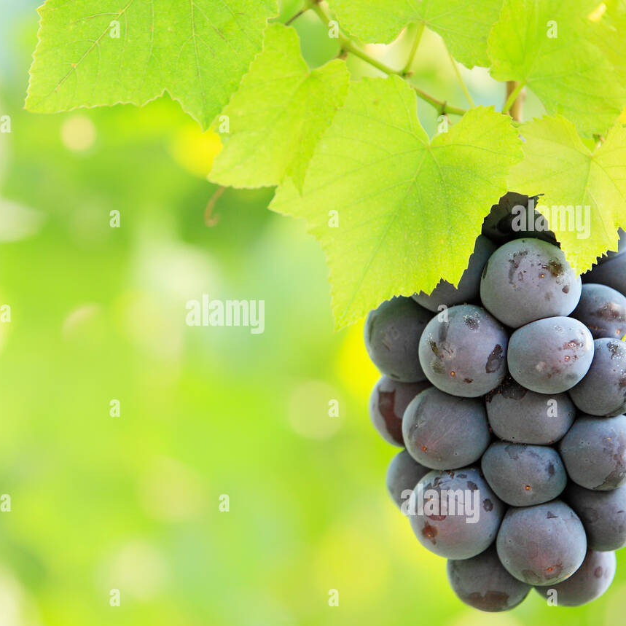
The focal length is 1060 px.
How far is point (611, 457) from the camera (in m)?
0.275
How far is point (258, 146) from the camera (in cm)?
29.8
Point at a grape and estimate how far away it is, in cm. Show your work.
Location: (528, 283)
Edge pixels: (481, 283), (579, 283)
Apparent size = 579 - 481 = 98 px
Real size ≈ 2.5 cm
Depth = focal length · real size / apparent size = 1060 · 2.5 / 98 = 27.0 cm
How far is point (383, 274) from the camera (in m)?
0.269
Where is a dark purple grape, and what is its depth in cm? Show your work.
Location: (528, 415)
Edge pixels: (484, 406), (573, 422)
Apparent size = √((573 - 484)² + (422 - 406)²) = 90 px
Real size ≈ 2.4 cm
Depth = focal length · real size / apparent size = 1060 · 2.4 / 90 = 28.3 cm
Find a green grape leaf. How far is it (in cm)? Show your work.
Location: (398, 195)
Edge pixels: (331, 305), (479, 106)
Apparent size = √((479 - 331)² + (305 - 106)²) = 248 px
Real size ≈ 6.3 cm
Depth = focal length · real size / apparent size = 1060 · 6.3 / 248 = 26.9 cm
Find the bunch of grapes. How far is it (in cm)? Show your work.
Location: (524, 415)
Edge pixels: (521, 600), (524, 196)
Apparent size = √((524 - 521)² + (600 - 196)²) = 404 px
Real size ≈ 10.9 cm
Depth = focal length · real size / apparent size = 1060 · 10.9 / 404 = 28.6 cm
